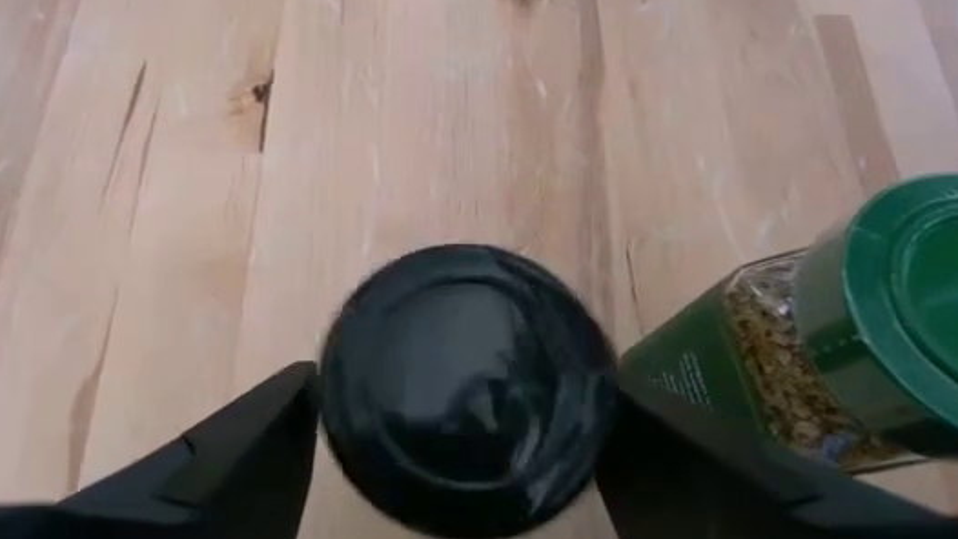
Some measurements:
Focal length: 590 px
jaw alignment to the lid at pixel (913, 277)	6.8 cm to the right and 2.7 cm up
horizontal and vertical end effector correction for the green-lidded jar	6.0 cm to the right and 1.3 cm up
